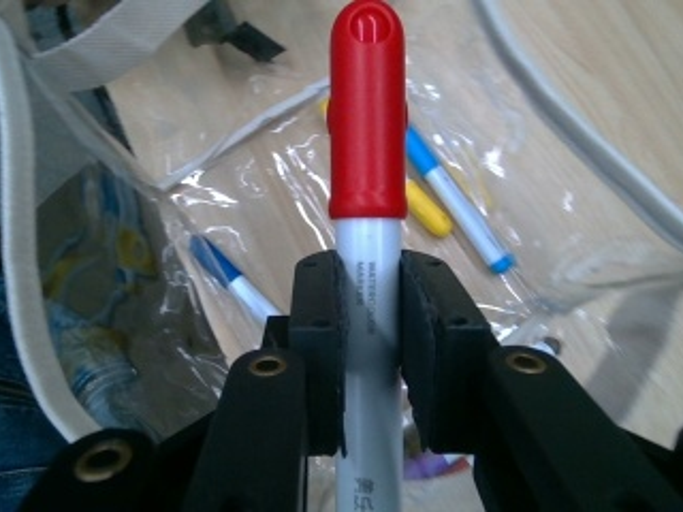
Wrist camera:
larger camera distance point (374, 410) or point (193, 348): Point (193, 348).
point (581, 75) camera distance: 37.2 cm.
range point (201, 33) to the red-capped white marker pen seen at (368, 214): 28.6 cm.
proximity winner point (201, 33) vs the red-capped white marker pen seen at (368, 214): The red-capped white marker pen seen at (368, 214).
